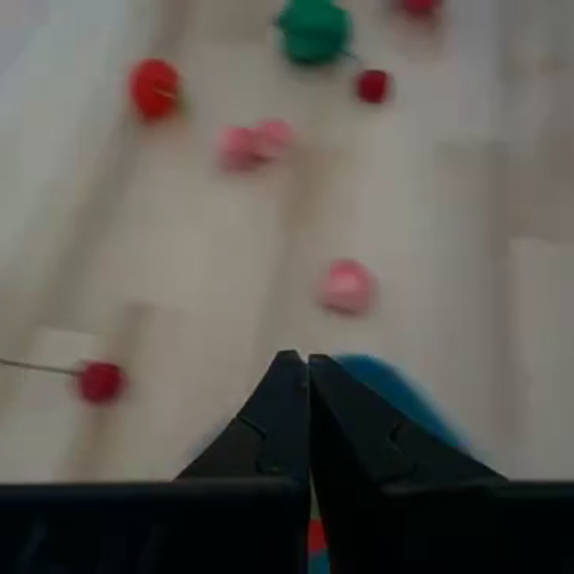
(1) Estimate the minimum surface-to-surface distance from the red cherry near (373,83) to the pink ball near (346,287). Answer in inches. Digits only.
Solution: 5.7
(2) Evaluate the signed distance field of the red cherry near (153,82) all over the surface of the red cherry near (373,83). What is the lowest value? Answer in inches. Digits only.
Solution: 5.1
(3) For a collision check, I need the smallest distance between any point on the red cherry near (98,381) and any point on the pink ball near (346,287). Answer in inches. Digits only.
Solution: 4.7
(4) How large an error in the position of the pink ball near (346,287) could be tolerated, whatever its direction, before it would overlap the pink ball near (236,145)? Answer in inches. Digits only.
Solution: 3.8
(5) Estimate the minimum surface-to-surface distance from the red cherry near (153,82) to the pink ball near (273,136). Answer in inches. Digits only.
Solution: 2.7
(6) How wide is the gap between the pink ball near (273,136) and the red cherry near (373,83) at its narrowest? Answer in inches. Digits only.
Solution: 2.6
